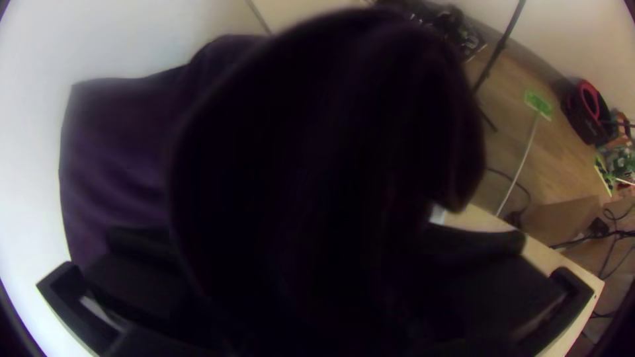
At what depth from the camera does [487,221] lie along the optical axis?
0.531 feet

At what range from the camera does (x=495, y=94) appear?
1161 millimetres

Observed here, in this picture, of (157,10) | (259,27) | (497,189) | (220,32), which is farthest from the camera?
(497,189)

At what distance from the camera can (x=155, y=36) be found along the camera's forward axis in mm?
351

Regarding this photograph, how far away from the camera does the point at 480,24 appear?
1.118 m

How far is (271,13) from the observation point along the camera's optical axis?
582 millimetres

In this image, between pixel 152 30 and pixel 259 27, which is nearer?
pixel 152 30

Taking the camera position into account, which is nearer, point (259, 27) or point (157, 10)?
point (157, 10)

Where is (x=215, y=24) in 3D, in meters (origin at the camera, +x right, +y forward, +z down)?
(-0.266, 0.476, -0.329)

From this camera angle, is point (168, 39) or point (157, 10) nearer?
point (157, 10)

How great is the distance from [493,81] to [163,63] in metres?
1.789

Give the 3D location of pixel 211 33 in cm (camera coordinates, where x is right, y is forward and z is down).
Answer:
(-27.5, 48.1, -30.5)

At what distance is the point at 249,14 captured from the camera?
1.805ft

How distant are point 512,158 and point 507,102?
39.6 cm

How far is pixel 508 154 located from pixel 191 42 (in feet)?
5.379

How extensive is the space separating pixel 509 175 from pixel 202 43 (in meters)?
1.615

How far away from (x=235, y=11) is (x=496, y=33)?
5.432 ft

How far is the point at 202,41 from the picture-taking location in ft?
1.556

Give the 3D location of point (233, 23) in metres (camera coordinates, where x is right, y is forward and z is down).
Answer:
(-0.234, 0.522, -0.353)

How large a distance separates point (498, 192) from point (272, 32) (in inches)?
55.55

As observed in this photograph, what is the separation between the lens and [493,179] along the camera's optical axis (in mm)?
1049

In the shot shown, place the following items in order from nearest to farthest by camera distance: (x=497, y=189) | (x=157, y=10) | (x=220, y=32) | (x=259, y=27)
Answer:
(x=157, y=10) < (x=220, y=32) < (x=259, y=27) < (x=497, y=189)

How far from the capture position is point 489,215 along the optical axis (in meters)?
0.164
